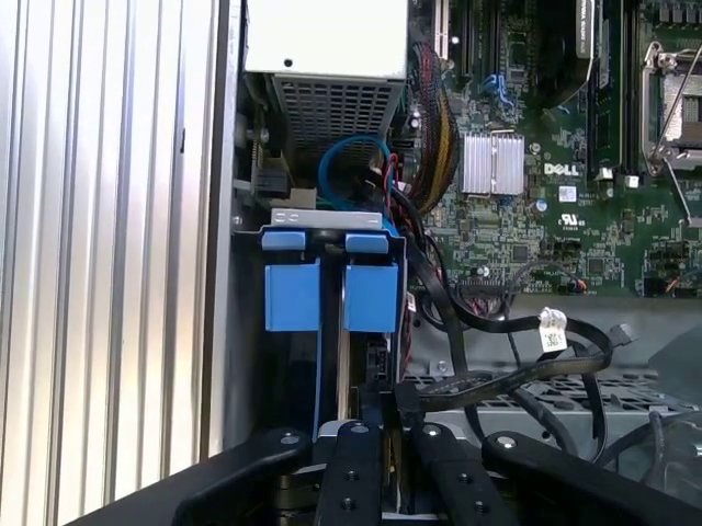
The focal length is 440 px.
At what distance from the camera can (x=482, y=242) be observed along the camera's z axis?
313 millimetres

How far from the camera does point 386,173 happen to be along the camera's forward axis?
215 millimetres

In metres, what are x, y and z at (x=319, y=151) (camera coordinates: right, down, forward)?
(-0.019, -0.070, 0.262)

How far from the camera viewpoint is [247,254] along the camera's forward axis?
17.9cm

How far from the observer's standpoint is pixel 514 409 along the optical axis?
0.236 m

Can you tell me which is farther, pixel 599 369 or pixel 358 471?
pixel 599 369

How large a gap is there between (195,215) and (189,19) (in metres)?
0.152

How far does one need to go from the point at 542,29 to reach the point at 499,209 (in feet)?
0.417

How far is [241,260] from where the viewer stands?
0.578 ft

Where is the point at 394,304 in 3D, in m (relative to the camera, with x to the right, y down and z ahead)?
(0.017, 0.014, 0.172)

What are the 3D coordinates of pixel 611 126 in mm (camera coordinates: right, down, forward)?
(179, -98, 295)

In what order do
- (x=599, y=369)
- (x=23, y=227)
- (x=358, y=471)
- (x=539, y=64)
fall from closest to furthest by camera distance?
(x=358, y=471) < (x=599, y=369) < (x=539, y=64) < (x=23, y=227)

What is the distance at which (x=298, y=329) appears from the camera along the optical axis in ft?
0.561

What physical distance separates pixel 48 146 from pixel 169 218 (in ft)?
0.342

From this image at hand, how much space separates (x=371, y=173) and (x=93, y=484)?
0.305 meters

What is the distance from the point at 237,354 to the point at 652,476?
19.4 centimetres

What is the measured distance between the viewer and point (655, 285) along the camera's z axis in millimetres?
317

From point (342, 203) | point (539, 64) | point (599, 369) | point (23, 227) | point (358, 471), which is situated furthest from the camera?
point (23, 227)

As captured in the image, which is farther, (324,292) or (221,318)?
(324,292)

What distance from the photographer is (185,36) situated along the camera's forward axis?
33.0cm

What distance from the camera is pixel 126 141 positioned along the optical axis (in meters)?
0.324

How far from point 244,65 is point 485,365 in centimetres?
25.9
